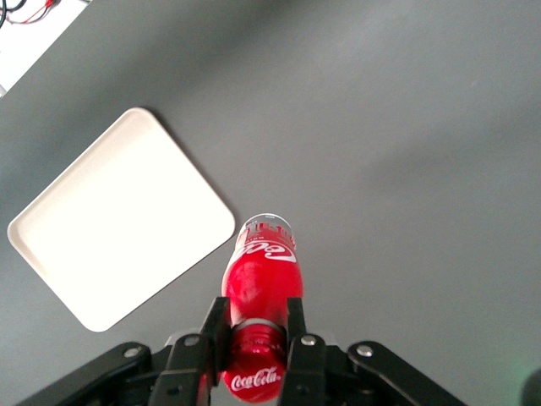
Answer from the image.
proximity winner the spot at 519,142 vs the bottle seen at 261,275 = bottle seen at 261,275
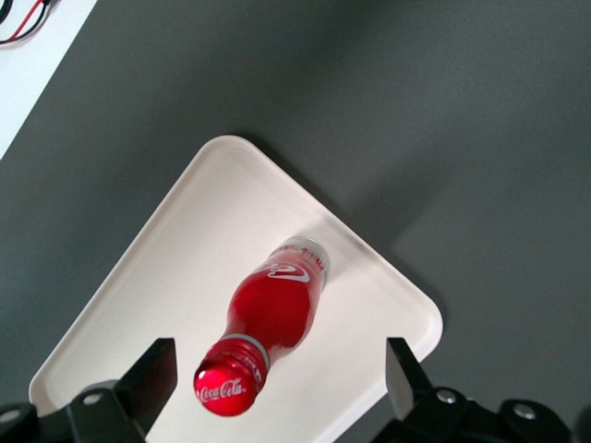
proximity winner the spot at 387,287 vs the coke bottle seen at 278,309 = coke bottle seen at 278,309
